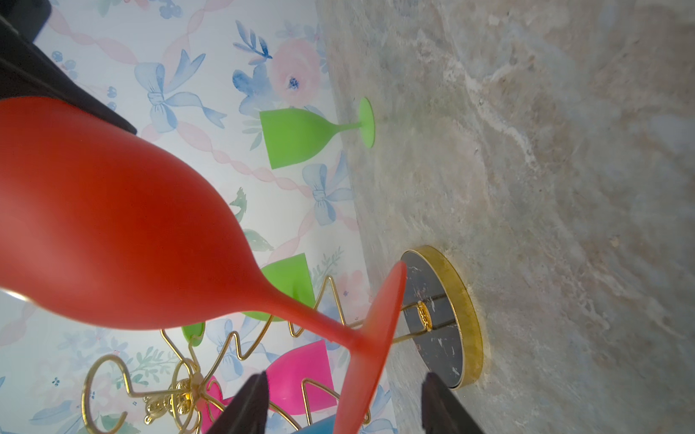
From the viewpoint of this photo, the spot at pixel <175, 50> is 63.6 cm away.
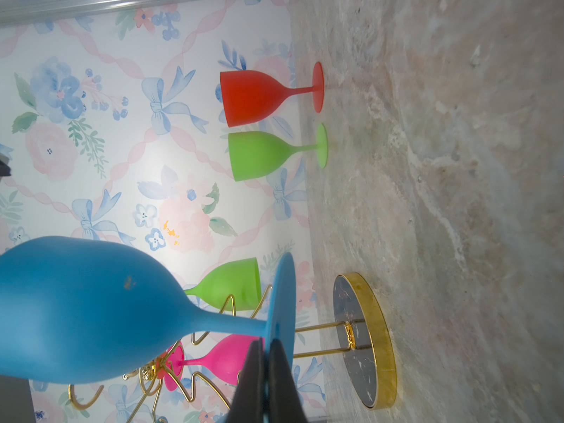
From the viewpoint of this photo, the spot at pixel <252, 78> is 39.0 cm away.
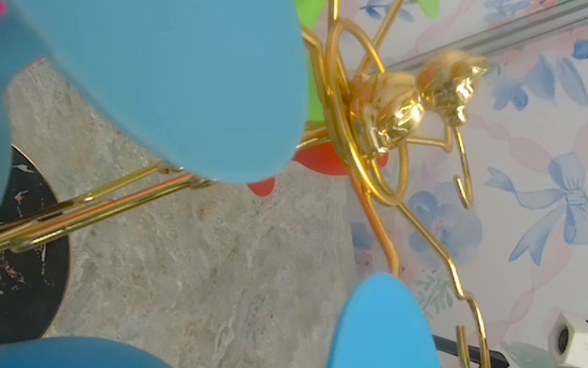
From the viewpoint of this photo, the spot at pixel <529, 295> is 76.9 cm away.
